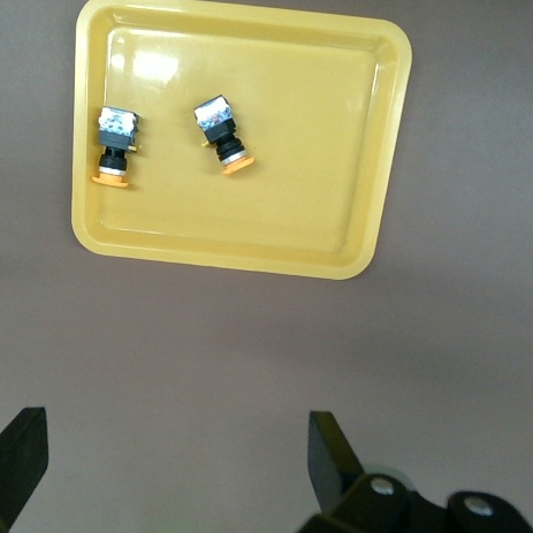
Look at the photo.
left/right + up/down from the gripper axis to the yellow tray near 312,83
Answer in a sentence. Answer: In the tool frame, pointing the fingers straight at the yellow tray near 312,83 calls for a shift of 12.1 centimetres to the right and 20.8 centimetres up.
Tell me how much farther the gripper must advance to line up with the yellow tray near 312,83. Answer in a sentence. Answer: Along the gripper's pointing direction, the yellow tray near 312,83 lies ahead of the fingertips by 33.2 centimetres.
